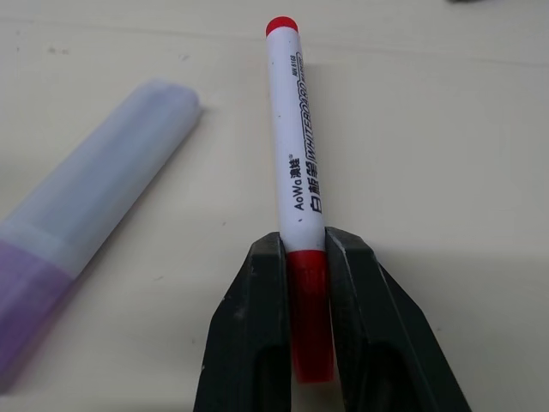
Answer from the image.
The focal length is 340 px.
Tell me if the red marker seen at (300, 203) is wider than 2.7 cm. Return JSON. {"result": false}
